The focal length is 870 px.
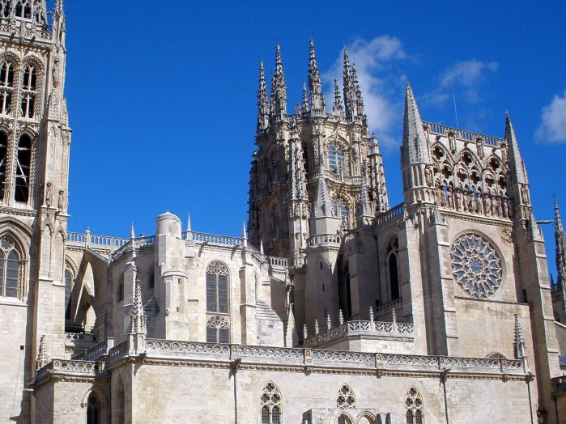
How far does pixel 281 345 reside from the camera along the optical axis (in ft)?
160

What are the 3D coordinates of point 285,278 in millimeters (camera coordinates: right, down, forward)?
(153, 4306, 56029)

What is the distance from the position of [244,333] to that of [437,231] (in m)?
11.8

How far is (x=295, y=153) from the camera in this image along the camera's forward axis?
6766 centimetres

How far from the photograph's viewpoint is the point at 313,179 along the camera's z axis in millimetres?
68022

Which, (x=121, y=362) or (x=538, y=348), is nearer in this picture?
(x=121, y=362)

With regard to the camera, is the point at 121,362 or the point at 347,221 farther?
the point at 347,221

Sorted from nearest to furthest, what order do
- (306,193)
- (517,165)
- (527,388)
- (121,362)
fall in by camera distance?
(121,362)
(527,388)
(517,165)
(306,193)

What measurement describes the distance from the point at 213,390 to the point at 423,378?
1047 cm

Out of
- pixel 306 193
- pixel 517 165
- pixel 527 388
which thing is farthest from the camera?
pixel 306 193

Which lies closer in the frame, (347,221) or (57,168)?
(57,168)

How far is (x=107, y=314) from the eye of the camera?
160 ft

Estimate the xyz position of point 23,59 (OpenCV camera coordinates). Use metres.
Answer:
(-15.26, -8.97, 50.50)

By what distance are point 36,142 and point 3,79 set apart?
4.44 m

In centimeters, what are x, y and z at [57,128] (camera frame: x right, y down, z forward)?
(-1273, -474, 4870)

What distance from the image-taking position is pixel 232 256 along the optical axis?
162 ft

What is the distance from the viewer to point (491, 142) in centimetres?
5280

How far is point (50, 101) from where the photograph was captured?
161ft

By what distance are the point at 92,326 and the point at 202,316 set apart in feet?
28.2

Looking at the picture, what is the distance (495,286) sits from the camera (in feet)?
160

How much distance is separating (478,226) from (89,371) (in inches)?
963

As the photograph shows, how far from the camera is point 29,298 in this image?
44.7 meters

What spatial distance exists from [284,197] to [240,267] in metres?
19.2
